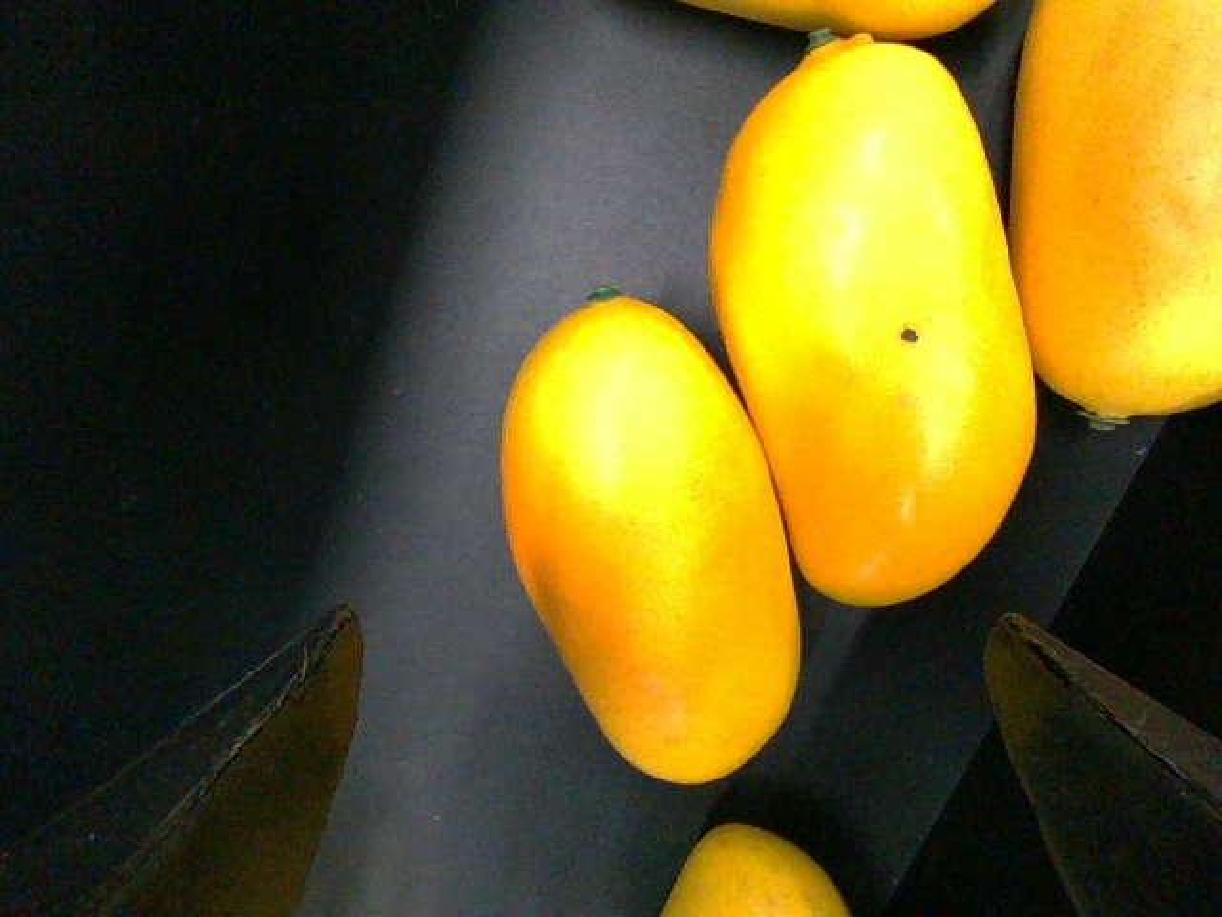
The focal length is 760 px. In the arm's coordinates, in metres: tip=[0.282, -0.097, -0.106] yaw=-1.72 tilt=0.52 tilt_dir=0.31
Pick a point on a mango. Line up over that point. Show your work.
Mango: pixel (650, 533)
Where the gripper would land: (713, 571)
Error right in the picture ≈ -0.012 m
Error up in the picture ≈ 0.007 m
Picture right, in the arm's axes = (cos(yaw), sin(yaw)) = (cos(-1.72), sin(-1.72)) = (-0.149, -0.989)
Picture up, in the arm's axes = (-sin(yaw), cos(yaw)) = (0.989, -0.149)
Move = error right · picture right + error up · picture up = -0.012 · (-0.149, -0.989) + 0.007 · (0.989, -0.149) = (0.009, 0.011) m
Goal = tip + move = (0.282, -0.097) + (0.009, 0.011) = (0.291, -0.086) m
Length of the move = √(0.009² + 0.011²) = 0.014 m
Lined up before the move (within 0.02 m)? 0.014 < 0.02, so yes
